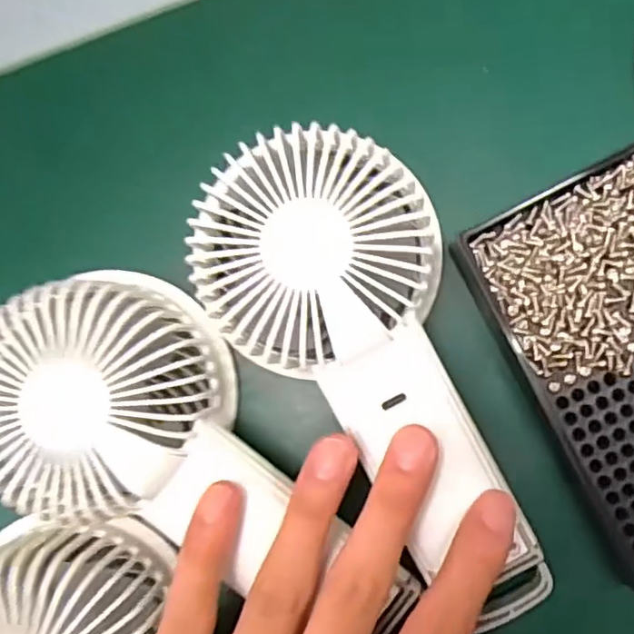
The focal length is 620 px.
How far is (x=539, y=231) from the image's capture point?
0.695ft

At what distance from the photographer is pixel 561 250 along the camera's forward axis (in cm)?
21.0

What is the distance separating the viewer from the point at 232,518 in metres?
0.201

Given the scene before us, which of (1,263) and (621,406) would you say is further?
(1,263)

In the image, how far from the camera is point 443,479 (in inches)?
7.79

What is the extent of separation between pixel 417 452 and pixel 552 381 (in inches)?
2.27

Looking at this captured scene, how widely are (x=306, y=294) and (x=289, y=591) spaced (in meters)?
0.090

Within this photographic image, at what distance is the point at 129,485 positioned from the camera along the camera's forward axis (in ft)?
0.663

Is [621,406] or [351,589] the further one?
[621,406]

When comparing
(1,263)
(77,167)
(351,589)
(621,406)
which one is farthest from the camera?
(77,167)

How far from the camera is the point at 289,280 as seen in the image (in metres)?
0.196

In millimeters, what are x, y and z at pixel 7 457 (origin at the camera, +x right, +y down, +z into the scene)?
(-95, 44, 201)

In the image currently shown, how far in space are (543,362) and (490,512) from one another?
0.179 feet

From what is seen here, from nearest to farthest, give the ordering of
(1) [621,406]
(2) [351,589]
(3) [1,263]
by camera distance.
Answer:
(2) [351,589], (1) [621,406], (3) [1,263]

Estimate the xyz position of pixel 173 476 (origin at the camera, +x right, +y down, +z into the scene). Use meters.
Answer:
(-0.046, 0.051, 0.203)

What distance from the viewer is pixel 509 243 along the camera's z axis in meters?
0.212

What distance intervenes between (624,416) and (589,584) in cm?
6.8

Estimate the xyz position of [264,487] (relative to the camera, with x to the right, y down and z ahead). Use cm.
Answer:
(-1.7, 5.7, 21.0)

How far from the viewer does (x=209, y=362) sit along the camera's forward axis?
0.229m

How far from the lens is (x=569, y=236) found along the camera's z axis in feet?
0.689

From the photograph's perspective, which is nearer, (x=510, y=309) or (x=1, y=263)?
(x=510, y=309)

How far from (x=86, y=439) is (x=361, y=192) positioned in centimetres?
11.5

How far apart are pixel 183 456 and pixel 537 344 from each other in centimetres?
12.4
